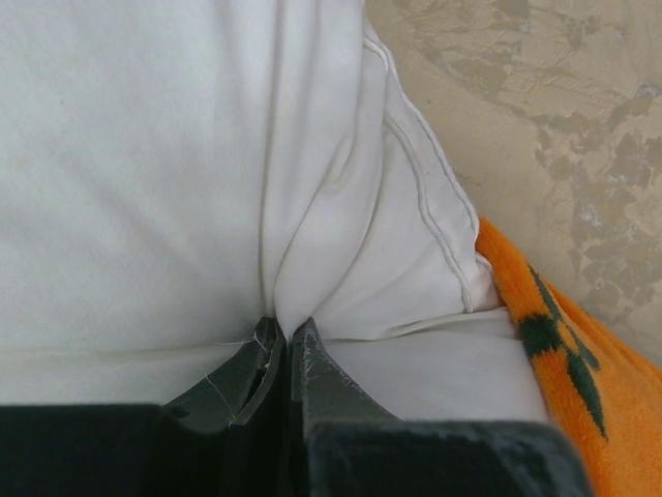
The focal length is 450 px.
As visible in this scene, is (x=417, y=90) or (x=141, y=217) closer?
(x=141, y=217)

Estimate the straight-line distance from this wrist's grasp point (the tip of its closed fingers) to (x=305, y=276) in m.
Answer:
0.018

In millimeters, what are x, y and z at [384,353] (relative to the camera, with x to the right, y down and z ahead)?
(19, 37, 157)

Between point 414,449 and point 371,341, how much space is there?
0.131 metres

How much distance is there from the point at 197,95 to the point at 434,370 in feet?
0.428

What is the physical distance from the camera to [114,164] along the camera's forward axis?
0.162 metres

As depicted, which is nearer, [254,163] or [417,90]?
[254,163]

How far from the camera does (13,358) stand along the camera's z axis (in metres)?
0.158

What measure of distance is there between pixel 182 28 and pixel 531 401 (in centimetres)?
18.2

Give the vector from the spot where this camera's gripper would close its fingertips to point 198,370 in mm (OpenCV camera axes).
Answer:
(-35, 19, 14)

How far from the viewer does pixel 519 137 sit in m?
0.323

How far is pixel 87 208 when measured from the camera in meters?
0.161

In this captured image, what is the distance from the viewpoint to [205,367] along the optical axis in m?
0.163

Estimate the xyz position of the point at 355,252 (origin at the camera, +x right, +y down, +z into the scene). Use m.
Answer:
(0.009, 0.001, 0.160)

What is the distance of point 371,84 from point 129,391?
14.5 cm

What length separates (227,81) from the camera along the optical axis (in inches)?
6.34

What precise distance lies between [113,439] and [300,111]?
0.146 metres

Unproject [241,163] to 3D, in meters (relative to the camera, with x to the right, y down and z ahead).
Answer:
(-0.033, -0.031, 0.162)

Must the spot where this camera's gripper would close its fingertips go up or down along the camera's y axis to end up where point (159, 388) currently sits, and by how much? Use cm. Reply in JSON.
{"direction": "down", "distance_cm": 2.4}

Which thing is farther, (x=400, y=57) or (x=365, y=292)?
(x=400, y=57)

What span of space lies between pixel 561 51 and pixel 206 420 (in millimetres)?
356

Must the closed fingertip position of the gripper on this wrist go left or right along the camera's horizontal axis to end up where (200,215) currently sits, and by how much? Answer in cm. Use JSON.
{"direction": "left", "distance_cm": 3.5}

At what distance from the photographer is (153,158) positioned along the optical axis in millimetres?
163

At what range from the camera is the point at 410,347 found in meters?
0.161

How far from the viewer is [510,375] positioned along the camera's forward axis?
159mm
